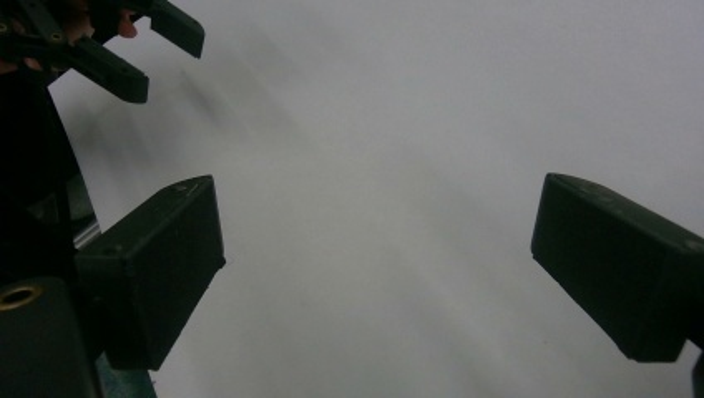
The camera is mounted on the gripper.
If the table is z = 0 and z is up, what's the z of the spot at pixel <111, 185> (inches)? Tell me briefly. Its height is 0.0 in.
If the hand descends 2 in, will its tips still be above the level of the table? Yes.
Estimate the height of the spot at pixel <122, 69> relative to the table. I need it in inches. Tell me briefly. It's 3.9 in up.
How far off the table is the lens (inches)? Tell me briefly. It's 7.9 in up.
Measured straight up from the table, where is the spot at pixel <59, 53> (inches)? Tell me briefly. Its height is 4.6 in.
